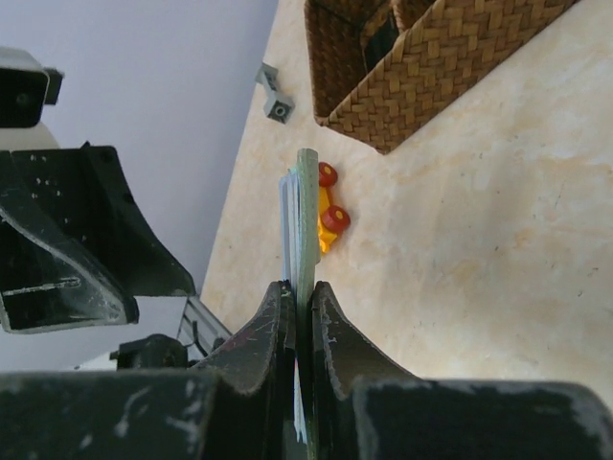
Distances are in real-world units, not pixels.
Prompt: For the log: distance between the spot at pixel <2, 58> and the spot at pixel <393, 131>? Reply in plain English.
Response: ~28.0 cm

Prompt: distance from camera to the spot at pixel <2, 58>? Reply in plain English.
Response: 23.1 cm.

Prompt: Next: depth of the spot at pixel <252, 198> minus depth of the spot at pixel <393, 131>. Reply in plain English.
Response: I'd say 29.0 cm.

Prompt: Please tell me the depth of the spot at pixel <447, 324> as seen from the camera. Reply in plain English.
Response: It's 29.6 cm away.

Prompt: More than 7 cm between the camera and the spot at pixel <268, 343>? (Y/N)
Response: Y

